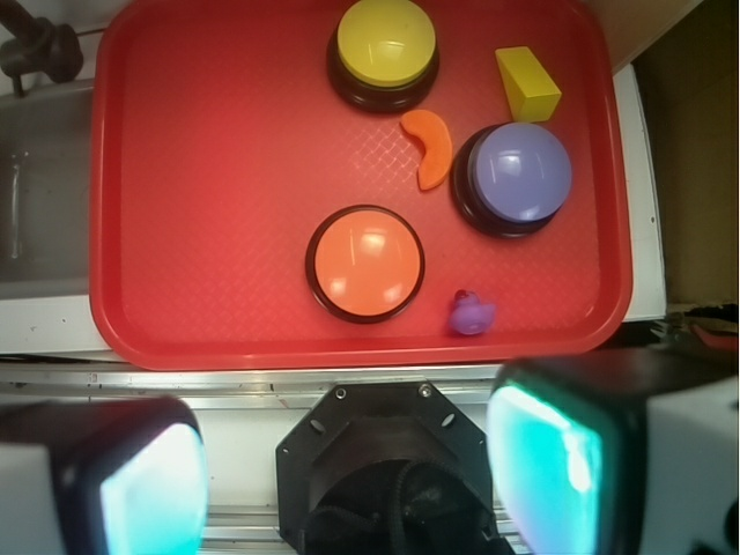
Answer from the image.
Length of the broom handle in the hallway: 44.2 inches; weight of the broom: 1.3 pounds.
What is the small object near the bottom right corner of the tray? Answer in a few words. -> A small toy duck
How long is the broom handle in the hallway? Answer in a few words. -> 44.2 inches
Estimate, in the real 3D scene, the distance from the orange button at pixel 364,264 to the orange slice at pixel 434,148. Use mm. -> 107
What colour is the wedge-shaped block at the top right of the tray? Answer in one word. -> Yellow
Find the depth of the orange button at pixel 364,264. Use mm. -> 257
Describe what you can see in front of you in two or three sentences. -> A red tray holds three round push buttons in yellow, orange and purple-blue, along with a yellow block, a curved orange piece and a small purple toy duck. To the left of the tray is part of a grey sink with a dark tap. Your two gripper fingers show at the bottom of the view, with a black plate between them.
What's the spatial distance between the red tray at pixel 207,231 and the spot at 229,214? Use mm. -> 21
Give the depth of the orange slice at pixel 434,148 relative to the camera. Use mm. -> 285
